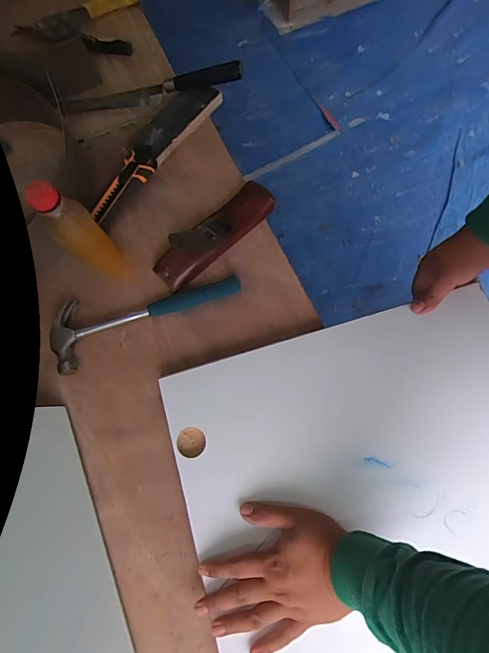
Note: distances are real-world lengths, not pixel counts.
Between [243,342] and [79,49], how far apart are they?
60.0 centimetres

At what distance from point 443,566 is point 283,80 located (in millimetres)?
1567

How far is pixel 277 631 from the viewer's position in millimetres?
378

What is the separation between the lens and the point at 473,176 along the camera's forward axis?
124.5 cm

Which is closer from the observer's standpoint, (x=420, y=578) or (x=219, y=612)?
(x=420, y=578)

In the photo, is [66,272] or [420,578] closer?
[420,578]

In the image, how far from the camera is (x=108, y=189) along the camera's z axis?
566 millimetres

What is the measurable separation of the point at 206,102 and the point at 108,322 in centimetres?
38.1

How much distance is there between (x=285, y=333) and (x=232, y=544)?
0.854ft

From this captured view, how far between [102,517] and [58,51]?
76.2 centimetres

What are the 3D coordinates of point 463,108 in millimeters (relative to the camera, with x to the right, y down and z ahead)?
(760, -754, 1307)

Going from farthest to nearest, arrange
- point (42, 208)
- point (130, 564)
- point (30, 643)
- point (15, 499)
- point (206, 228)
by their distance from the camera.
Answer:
point (15, 499), point (30, 643), point (206, 228), point (130, 564), point (42, 208)

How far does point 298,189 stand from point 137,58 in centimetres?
73.2

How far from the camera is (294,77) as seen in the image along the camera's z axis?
1413mm

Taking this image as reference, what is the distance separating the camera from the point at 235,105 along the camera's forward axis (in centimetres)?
138.0

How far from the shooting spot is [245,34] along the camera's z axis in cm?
148.7

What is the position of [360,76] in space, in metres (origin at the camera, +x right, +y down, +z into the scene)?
(0.426, -0.915, 1.385)

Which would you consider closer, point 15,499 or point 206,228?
point 206,228

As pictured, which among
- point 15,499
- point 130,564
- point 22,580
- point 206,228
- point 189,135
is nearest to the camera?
point 130,564

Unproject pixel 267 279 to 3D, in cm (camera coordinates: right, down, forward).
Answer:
(3.3, -6.8, 53.8)

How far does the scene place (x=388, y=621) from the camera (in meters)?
0.295

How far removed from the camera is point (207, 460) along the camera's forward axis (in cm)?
45.8

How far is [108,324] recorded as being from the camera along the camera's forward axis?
515 mm
